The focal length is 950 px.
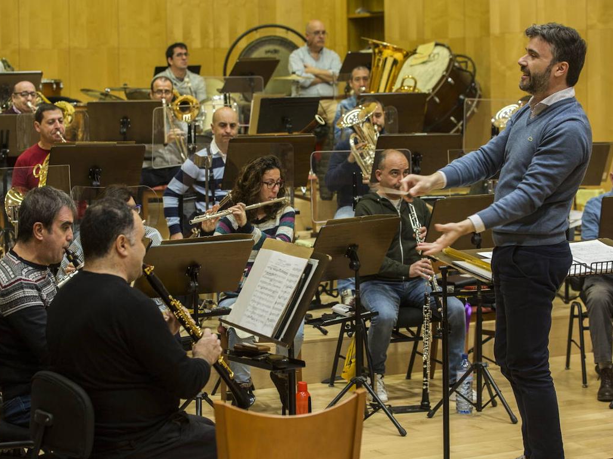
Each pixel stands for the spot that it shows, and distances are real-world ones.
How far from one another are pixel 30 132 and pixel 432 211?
10.3 feet

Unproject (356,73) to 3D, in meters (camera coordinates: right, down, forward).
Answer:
(0.42, -1.30, 7.89)

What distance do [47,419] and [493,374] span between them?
327 cm

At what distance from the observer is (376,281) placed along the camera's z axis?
488cm

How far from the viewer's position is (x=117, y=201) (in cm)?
278

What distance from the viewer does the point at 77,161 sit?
17.3 ft

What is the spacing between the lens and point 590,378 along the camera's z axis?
5.21 metres

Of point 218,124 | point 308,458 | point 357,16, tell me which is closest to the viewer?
point 308,458

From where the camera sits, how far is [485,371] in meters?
4.54

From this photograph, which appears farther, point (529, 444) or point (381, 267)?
point (381, 267)

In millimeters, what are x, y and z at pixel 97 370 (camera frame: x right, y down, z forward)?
(-562, 380, 2554)

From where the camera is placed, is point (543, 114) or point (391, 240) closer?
point (543, 114)

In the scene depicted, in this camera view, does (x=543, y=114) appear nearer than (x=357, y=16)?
Yes

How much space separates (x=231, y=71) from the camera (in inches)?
390

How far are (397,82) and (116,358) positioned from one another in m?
6.31

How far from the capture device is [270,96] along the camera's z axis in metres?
7.36

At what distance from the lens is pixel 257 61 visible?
8.85m

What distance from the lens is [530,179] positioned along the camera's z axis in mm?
2863

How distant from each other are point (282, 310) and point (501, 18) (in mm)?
6392

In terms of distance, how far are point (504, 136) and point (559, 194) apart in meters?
0.34

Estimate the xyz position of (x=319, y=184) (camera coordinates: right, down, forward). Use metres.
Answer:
(0.08, -0.26, 5.44)

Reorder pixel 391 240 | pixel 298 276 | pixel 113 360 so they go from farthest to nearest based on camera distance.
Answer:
pixel 391 240
pixel 298 276
pixel 113 360

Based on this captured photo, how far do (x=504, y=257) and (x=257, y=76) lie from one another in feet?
18.5
